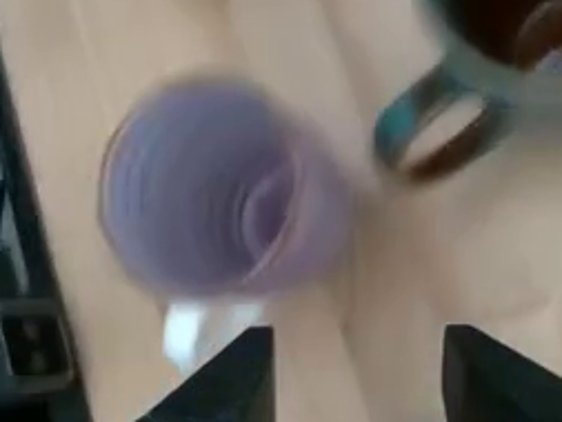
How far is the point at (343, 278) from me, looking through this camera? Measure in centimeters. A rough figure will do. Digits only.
34
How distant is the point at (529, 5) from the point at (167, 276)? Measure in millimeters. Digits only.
189
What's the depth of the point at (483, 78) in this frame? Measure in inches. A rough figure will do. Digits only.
9
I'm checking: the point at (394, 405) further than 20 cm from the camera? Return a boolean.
true
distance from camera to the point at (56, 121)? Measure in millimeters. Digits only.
427
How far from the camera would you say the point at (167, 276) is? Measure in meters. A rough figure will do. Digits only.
0.28
